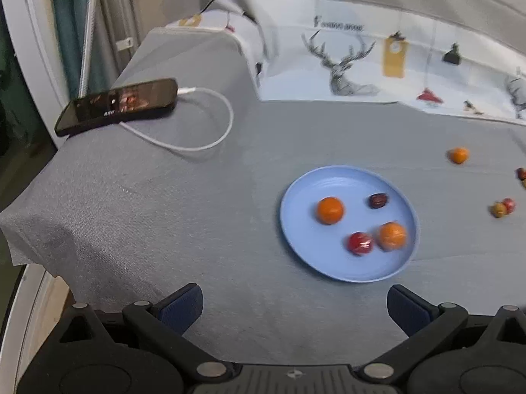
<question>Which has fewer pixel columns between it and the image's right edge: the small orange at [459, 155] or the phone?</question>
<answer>the small orange</answer>
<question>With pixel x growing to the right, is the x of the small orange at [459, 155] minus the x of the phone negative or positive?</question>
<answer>positive</answer>
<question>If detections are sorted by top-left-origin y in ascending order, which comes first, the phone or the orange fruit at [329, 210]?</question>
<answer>the phone</answer>
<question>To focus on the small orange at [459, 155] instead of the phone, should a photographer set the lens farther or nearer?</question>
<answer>farther</answer>
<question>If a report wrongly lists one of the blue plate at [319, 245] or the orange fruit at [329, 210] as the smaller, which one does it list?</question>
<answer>the blue plate</answer>
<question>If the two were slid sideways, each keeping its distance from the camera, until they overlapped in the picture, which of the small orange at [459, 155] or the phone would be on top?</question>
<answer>the phone</answer>
